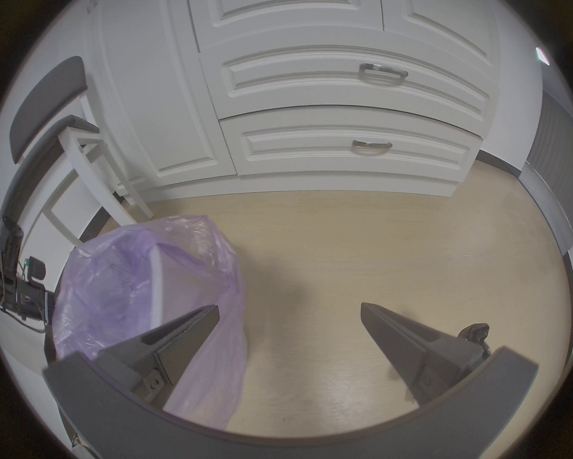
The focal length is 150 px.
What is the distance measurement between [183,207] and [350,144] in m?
0.631

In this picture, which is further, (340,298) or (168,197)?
(168,197)

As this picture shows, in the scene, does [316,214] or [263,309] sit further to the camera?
[316,214]

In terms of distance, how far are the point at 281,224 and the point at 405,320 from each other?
1.267ft

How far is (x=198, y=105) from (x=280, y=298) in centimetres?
51.1

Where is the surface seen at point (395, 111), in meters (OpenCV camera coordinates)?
(0.259, -0.280, 0.264)

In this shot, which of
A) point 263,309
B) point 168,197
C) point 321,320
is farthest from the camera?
point 168,197

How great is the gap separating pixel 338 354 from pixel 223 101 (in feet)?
1.942

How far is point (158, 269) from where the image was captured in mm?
94

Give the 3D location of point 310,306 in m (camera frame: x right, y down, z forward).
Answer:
(0.048, 0.151, 0.286)

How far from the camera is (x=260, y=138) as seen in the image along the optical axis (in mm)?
378

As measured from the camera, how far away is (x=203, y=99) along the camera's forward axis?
289 mm

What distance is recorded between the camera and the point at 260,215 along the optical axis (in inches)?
18.31

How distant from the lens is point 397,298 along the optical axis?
0.264 m

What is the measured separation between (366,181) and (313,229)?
0.244m

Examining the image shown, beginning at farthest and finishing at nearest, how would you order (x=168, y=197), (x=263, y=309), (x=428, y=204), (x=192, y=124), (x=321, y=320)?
(x=168, y=197) > (x=428, y=204) > (x=192, y=124) > (x=263, y=309) > (x=321, y=320)

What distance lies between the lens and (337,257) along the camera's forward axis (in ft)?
1.142

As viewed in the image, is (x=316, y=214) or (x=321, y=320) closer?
(x=321, y=320)

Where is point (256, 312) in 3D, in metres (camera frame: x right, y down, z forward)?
(-0.062, 0.168, 0.290)

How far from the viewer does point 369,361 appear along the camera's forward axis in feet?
0.665

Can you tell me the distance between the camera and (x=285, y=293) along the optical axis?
30.9 centimetres

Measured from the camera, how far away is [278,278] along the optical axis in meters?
0.333

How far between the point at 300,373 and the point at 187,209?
62.0 cm
